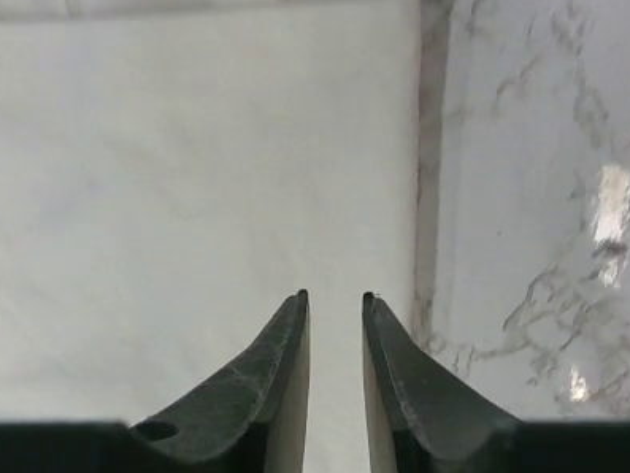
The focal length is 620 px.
Please tell me the depth of the folded white t-shirt at (170,192) as seen from the camera. 29.9 cm.
Less than 12 cm from the camera: is that where the spot at (618,224) is? No.
Less than 20 cm from the camera: is that where the spot at (389,276) is? No.
How far back from the lens is the spot at (297,134)? 27.0 cm.
how far apart the spot at (553,289) and the folded white t-shirt at (170,192) 17.8 cm.
is the spot at (324,310) more distant from the lens than the spot at (553,289) Yes.
How much distance separates the camera from the spot at (72,194)? 31.9 cm.
